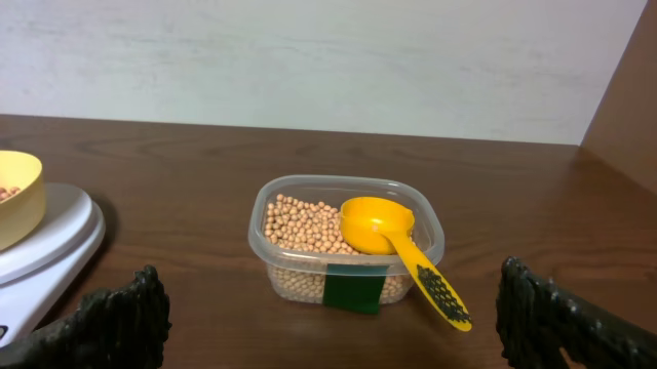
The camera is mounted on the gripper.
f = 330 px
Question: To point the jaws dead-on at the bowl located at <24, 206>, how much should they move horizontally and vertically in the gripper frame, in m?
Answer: Left: 0.241m and down: 0.056m

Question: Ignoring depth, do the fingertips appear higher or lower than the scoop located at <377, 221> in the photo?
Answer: Lower

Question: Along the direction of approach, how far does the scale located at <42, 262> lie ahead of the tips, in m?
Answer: ~0.142m

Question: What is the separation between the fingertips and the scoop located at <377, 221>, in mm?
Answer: ~191mm

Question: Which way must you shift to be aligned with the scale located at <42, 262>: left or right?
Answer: Left

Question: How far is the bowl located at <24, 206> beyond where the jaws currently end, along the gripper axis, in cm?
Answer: ~15.8cm

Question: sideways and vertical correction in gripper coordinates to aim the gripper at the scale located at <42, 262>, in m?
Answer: Left: 0.229m and down: 0.098m

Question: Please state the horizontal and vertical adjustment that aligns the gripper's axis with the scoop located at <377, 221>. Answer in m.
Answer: Right: 0.043m and down: 0.076m

